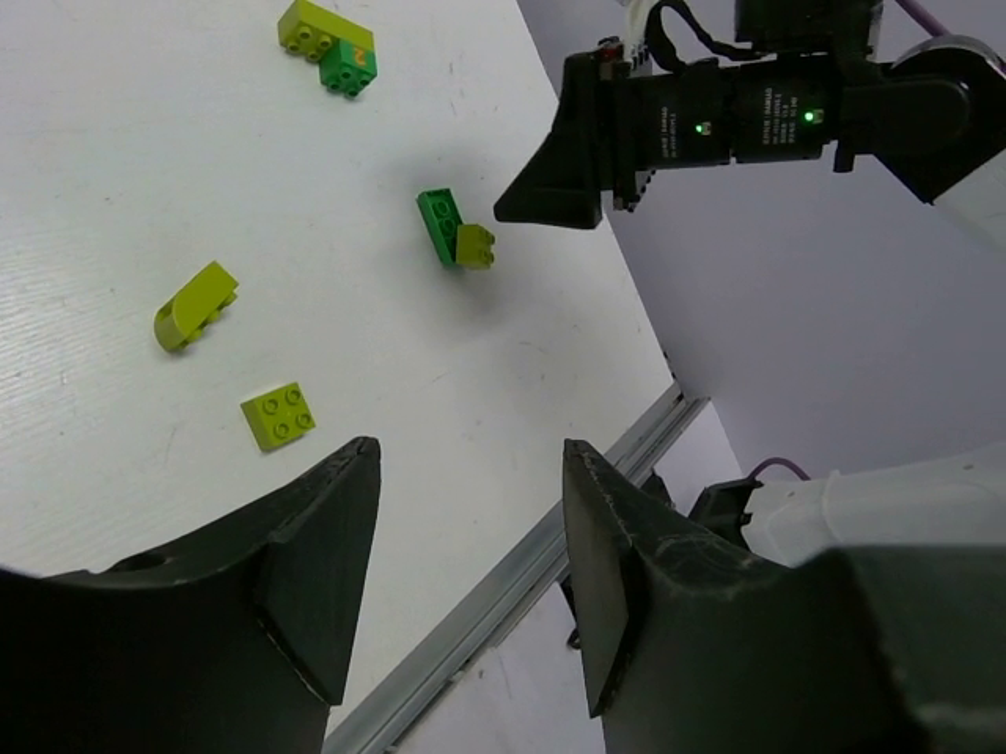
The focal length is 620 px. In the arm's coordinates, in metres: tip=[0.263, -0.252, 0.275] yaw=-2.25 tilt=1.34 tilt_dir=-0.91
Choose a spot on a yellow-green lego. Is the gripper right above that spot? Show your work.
Yellow-green lego: pixel (197, 305)
Going straight down, the gripper lands at: (131, 535)
Gap right in the picture ≈ 0.000 m
Gap up in the picture ≈ 0.123 m
Picture right, in the arm's axes = (cos(yaw), sin(yaw)) = (cos(-2.25), sin(-2.25)) = (-0.628, -0.778)
Picture up, in the arm's axes = (-sin(yaw), cos(yaw)) = (0.778, -0.628)
Move = gap right × picture right + gap up × picture up = 0.000 × (-0.628, -0.778) + 0.123 × (0.778, -0.628) = (0.096, -0.077) m
New position = tip + move = (0.263, -0.252) + (0.096, -0.077) = (0.359, -0.329) m
Length of the move = √(0.096² + (-0.077)²) = 0.123 m
Lined up (within 0.02 m)? 0.123 ≥ 0.02, so no
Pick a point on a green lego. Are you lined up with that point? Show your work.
Green lego: pixel (437, 208)
Going straight down, the gripper lands at: (131, 535)
Gap right in the picture ≈ 0.175 m
Gap up in the picture ≈ 0.285 m
Picture right, in the arm's axes = (cos(yaw), sin(yaw)) = (cos(-2.25), sin(-2.25)) = (-0.628, -0.778)
Picture up, in the arm's axes = (-sin(yaw), cos(yaw)) = (0.778, -0.628)
Move = gap right × picture right + gap up × picture up = 0.175 × (-0.628, -0.778) + 0.285 × (0.778, -0.628) = (0.112, -0.315) m
New position = tip + move = (0.263, -0.252) + (0.112, -0.315) = (0.375, -0.567) m
Length of the move = √(0.112² + (-0.315)²) = 0.334 m
Lined up (within 0.02 m)? 0.334 ≥ 0.02, so no
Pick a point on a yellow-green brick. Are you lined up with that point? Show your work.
Yellow-green brick: pixel (308, 27)
Going straight down, the gripper lands at: (131, 535)
Gap right in the picture ≈ 0.032 m
Gap up in the picture ≈ 0.355 m
Picture right, in the arm's axes = (cos(yaw), sin(yaw)) = (cos(-2.25), sin(-2.25)) = (-0.628, -0.778)
Picture up, in the arm's axes = (-sin(yaw), cos(yaw)) = (0.778, -0.628)
Move = gap right × picture right + gap up × picture up = 0.032 × (-0.628, -0.778) + 0.355 × (0.778, -0.628) = (0.256, -0.248) m
New position = tip + move = (0.263, -0.252) + (0.256, -0.248) = (0.519, -0.500) m
Length of the move = √(0.256² + (-0.248)²) = 0.356 m
Lined up (within 0.02 m)? 0.356 ≥ 0.02, so no
